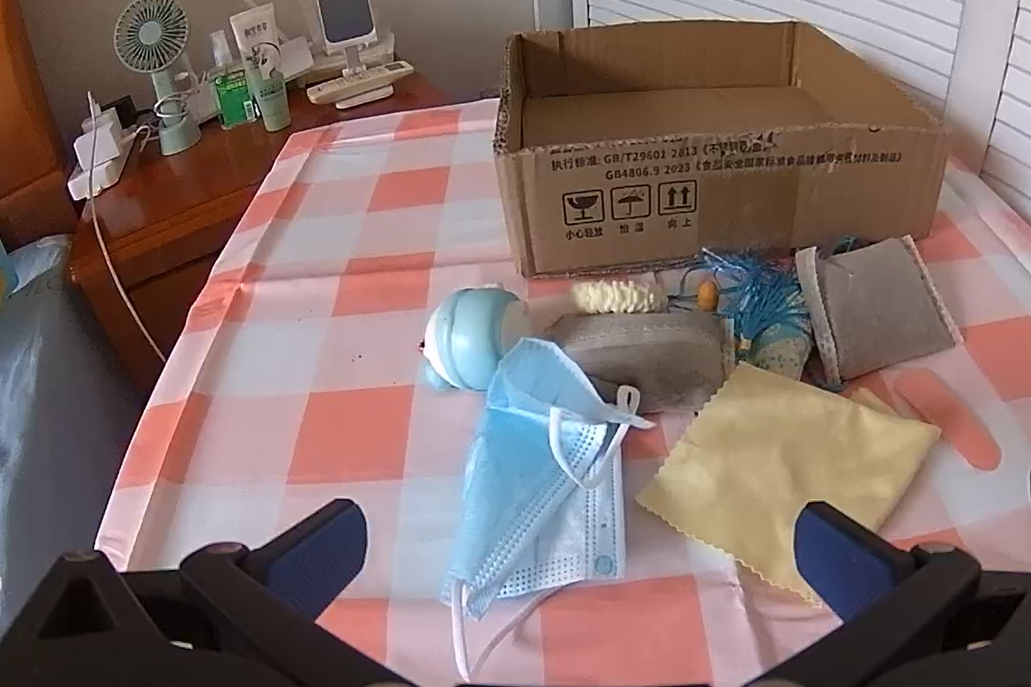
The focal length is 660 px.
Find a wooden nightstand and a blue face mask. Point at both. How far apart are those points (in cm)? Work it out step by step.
Wooden nightstand: pixel (175, 210), depth: about 58.7 cm
Blue face mask: pixel (542, 489), depth: about 24.3 cm
Offset in the image plane: about 45.9 cm
Depth offset = 58.7 - 24.3 = 34.4 cm
Total distance = sqrt(offset in the image plane^2 + depth offset^2) = sqrt(45.9^2 + 34.4^2) = 57.4 cm
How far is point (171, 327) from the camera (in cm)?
64.2
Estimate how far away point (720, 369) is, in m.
0.280
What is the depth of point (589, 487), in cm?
24.5
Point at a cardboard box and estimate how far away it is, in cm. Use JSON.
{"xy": [645, 142], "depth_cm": 30.7}
